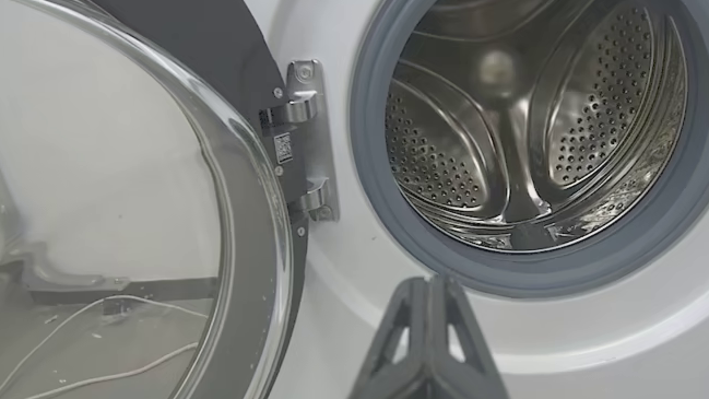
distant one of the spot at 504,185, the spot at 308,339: the spot at 504,185
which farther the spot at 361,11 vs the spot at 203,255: the spot at 361,11
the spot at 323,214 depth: 0.52m
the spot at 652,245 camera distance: 0.48m
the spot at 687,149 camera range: 0.46m
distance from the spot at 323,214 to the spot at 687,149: 0.35m
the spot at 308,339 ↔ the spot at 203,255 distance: 0.21m
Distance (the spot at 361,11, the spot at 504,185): 0.49m
